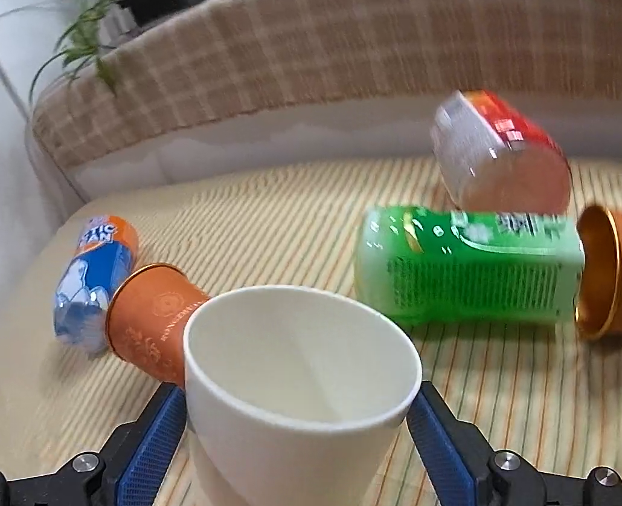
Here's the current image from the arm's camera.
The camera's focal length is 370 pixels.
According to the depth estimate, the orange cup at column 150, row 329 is 0.181 m from the camera.
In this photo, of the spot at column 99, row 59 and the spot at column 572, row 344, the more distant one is the spot at column 99, row 59.
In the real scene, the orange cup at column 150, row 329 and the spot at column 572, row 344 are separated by 0.229 m, point to point.
